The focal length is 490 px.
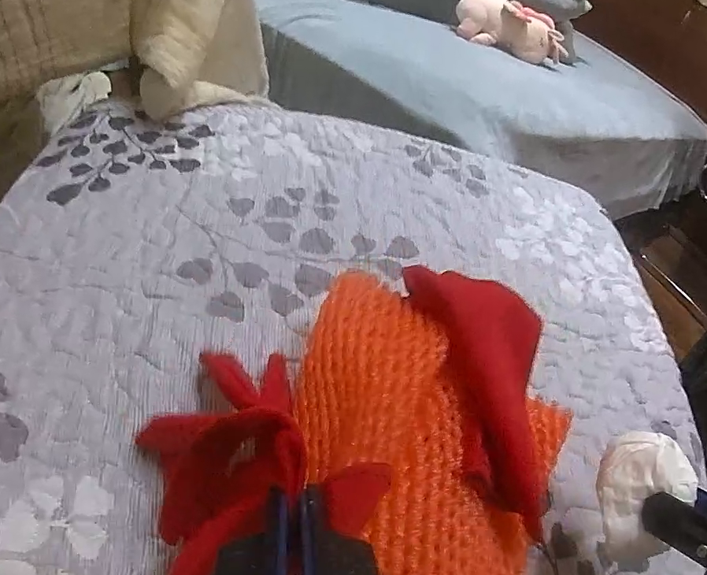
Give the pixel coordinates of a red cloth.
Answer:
(225,467)

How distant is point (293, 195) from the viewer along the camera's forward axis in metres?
0.371

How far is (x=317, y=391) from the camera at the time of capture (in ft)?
0.665

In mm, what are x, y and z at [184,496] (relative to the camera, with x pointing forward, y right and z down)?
(177, -69, 85)

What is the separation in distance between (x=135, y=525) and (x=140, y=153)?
1.019ft

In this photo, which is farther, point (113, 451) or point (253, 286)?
point (253, 286)

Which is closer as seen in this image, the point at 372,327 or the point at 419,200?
the point at 372,327

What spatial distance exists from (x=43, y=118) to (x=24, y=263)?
1403 millimetres

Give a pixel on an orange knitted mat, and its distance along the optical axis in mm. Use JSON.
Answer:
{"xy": [394, 437], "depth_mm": 184}

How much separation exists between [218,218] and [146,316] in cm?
10.1

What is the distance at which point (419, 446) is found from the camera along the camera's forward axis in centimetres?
19.0

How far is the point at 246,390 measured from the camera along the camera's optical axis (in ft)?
0.735

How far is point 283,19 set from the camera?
960mm

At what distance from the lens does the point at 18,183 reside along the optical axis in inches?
12.72

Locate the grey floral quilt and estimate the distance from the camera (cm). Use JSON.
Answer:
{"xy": [103, 280], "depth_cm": 27.2}

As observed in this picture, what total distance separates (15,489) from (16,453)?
20mm

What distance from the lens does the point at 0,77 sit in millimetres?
354

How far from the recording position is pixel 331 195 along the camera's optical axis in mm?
382

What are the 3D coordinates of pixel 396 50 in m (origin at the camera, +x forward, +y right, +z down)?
(0.849, 0.093, -0.458)

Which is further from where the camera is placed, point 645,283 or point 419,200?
point 645,283
